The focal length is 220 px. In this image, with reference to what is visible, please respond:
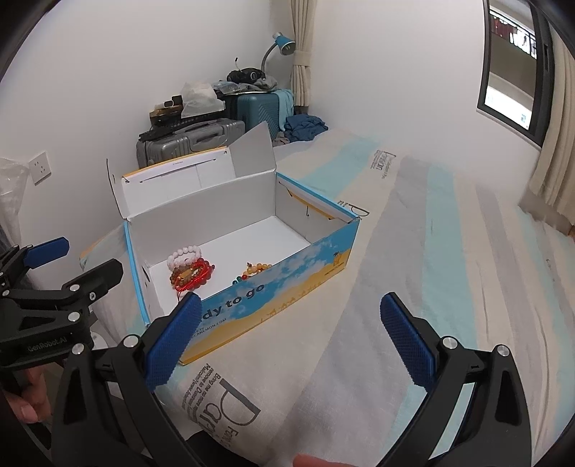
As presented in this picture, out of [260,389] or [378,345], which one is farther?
[378,345]

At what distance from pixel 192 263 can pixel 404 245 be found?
484 mm

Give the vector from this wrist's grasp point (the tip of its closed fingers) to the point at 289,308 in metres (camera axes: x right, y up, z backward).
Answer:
(-0.009, -0.084, -0.213)

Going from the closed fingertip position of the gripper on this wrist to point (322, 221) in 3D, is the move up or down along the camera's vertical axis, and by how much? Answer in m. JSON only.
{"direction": "up", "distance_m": 0.060}

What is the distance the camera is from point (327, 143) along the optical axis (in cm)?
104.1

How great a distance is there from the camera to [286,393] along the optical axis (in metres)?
0.23

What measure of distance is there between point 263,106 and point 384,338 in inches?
40.33

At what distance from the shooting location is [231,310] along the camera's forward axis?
0.25 meters

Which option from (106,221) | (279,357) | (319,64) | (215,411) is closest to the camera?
(215,411)

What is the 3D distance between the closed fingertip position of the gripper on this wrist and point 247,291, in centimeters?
13.6

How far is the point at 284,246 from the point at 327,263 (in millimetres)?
127

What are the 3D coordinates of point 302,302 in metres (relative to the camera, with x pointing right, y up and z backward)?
(0.013, -0.113, -0.353)

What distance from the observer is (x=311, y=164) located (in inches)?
33.78

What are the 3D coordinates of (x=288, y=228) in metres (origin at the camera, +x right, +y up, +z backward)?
(-0.012, 0.012, -0.508)

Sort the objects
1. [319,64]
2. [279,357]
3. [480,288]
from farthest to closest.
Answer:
[319,64] > [480,288] > [279,357]

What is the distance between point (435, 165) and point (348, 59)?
750 millimetres

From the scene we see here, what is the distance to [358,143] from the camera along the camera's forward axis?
105.8cm

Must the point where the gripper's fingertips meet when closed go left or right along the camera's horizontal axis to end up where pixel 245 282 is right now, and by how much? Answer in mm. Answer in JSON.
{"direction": "left", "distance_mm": 54}

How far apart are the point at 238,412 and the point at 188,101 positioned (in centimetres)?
94.5

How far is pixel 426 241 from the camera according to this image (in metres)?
0.53

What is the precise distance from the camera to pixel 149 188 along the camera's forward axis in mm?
498

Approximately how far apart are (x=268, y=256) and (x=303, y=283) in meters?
0.12

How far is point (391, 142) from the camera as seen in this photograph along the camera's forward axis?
106.3 cm

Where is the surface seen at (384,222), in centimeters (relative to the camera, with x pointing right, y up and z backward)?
(25.3, 3.1, -58.3)

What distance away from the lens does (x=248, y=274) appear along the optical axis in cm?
38.1

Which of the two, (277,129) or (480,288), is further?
(277,129)

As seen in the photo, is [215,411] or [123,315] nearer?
[215,411]
